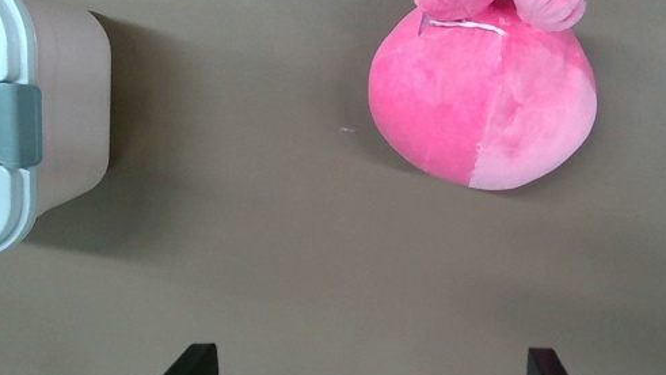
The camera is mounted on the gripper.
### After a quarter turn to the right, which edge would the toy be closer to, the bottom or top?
bottom

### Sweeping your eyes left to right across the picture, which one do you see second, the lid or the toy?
the toy

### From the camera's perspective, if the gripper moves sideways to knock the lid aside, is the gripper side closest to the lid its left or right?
left

